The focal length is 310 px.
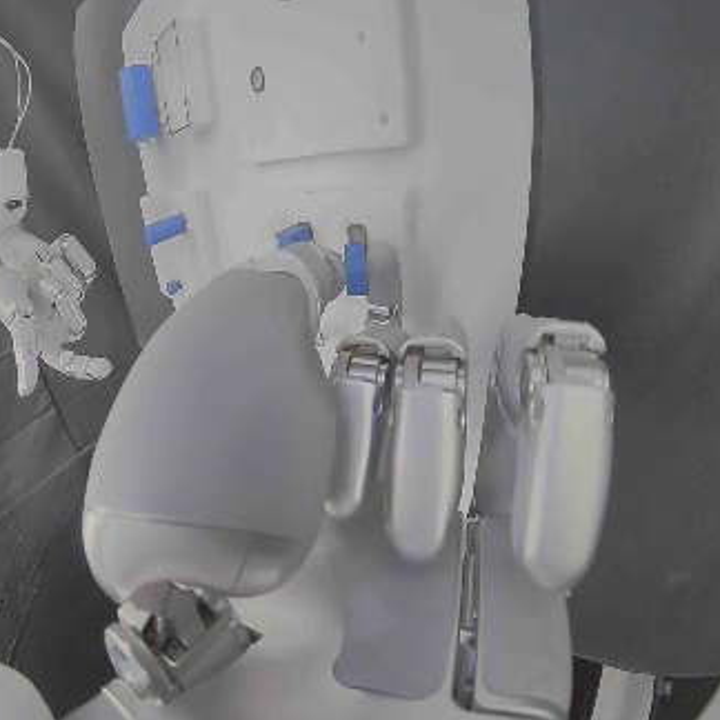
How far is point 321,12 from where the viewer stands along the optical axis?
0.104m

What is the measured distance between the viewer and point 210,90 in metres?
0.162

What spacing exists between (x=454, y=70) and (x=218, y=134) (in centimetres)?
16.8

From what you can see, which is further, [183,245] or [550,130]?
[183,245]

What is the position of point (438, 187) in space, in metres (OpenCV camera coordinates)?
(0.038, -0.061, 0.126)

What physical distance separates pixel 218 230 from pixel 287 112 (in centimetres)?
11.6

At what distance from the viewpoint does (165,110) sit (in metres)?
0.189

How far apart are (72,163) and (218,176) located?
1178 mm

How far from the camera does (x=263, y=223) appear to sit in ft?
0.594

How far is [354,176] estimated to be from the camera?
144 mm

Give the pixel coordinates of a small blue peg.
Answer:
[354,265]

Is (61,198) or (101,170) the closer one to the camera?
(101,170)

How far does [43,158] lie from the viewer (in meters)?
0.584

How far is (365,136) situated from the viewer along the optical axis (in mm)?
124

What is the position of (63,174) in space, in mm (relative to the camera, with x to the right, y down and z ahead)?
(-1105, -526, 672)

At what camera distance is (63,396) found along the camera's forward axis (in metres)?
0.680

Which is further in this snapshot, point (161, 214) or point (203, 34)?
point (161, 214)

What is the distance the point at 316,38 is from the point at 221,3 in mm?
92
